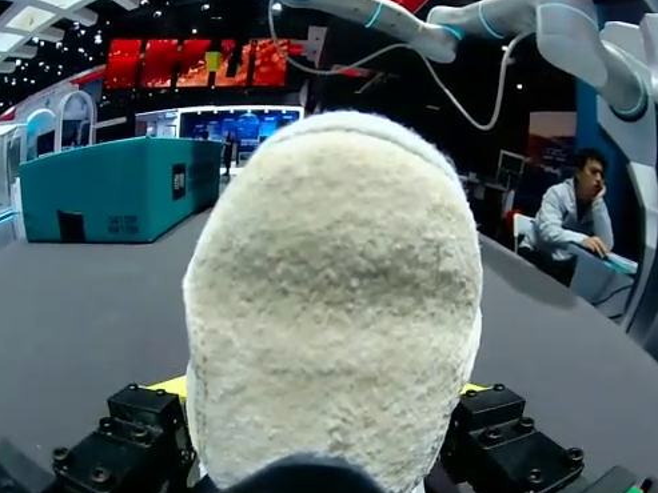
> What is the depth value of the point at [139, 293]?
0.206m
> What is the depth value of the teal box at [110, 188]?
0.285m
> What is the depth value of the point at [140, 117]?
4.415m
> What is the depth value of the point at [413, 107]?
2.420m
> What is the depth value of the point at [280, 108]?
5.175m
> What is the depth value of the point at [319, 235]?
0.050m
